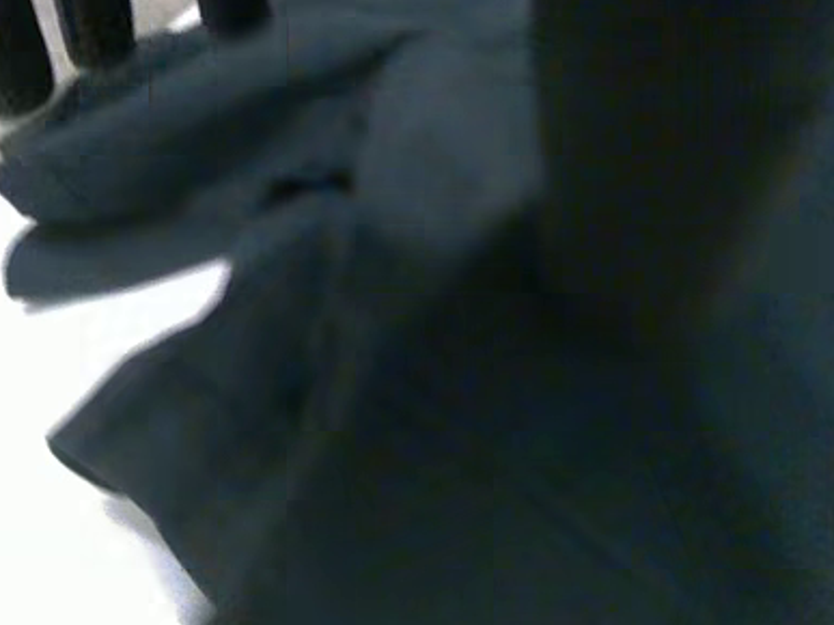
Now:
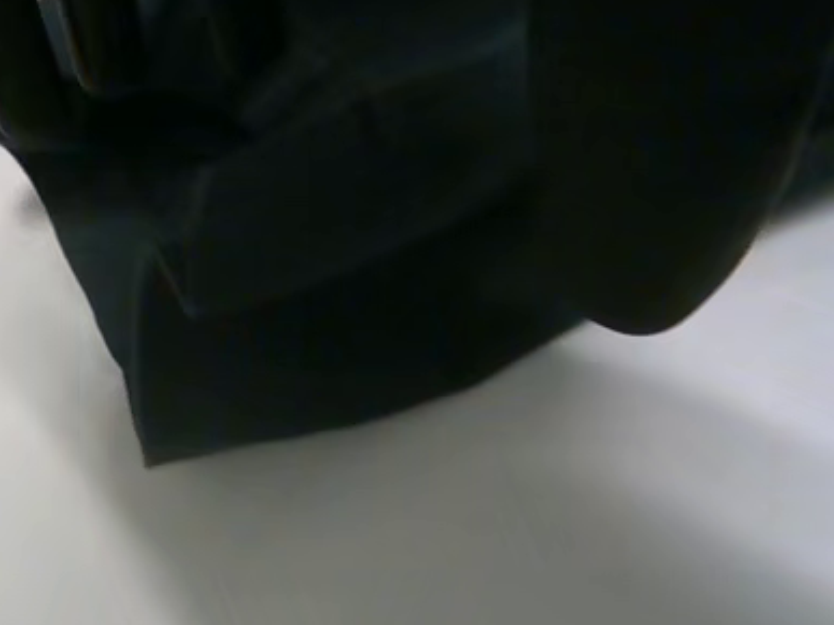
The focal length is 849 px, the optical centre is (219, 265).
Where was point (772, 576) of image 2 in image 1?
out of view
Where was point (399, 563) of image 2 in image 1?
out of view
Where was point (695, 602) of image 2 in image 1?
out of view
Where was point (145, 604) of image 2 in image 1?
out of view
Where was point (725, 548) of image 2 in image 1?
out of view
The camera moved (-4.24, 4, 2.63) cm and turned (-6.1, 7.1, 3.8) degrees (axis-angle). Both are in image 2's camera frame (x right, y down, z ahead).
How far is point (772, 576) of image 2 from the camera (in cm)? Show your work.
In image 1: out of view, so can't triangulate
Depth: about 12.2 cm
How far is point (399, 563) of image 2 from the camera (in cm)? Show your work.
In image 1: out of view, so can't triangulate
Depth: about 15.0 cm
